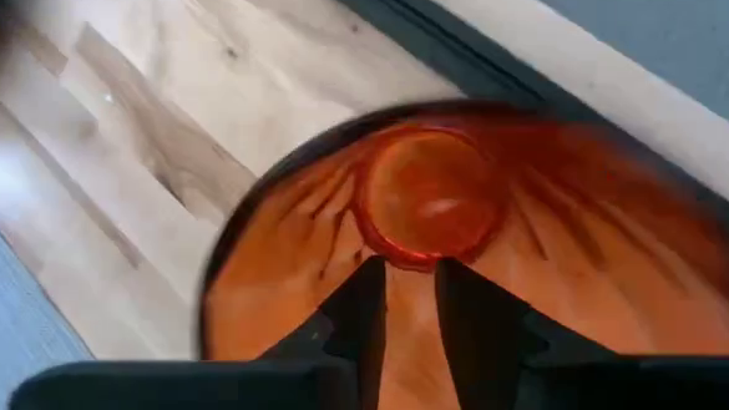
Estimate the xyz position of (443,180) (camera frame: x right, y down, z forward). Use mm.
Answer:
(34, -11, 176)

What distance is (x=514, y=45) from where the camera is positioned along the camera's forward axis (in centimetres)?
16.3

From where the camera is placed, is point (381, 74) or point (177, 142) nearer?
point (381, 74)

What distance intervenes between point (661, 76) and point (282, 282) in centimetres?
18.7

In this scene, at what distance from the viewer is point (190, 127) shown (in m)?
0.23

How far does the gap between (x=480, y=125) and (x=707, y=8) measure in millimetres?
87

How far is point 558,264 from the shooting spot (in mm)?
162

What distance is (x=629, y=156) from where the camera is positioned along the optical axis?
15.0cm

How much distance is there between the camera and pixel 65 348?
0.909 feet

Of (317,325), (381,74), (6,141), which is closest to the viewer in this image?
(317,325)

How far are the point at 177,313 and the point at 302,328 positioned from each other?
8.01 inches

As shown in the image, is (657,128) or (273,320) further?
(273,320)

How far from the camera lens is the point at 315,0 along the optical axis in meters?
0.20

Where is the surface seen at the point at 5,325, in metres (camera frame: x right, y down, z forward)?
(-0.262, 0.088, 0.299)

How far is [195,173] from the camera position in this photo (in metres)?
0.23

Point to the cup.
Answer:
(465,251)

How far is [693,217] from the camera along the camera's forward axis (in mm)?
143

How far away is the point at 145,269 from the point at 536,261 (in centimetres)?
22.0
